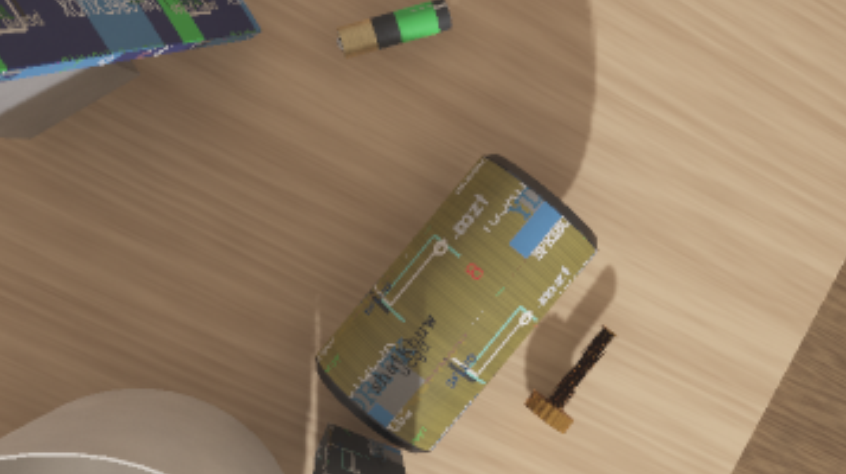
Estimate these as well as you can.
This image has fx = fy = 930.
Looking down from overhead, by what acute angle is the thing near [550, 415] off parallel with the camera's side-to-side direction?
53 degrees
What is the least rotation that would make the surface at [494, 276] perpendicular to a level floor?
87 degrees
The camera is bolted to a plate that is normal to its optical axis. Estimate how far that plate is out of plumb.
83 degrees
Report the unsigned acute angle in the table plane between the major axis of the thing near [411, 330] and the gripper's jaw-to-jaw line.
52 degrees
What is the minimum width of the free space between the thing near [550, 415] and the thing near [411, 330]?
3.0cm
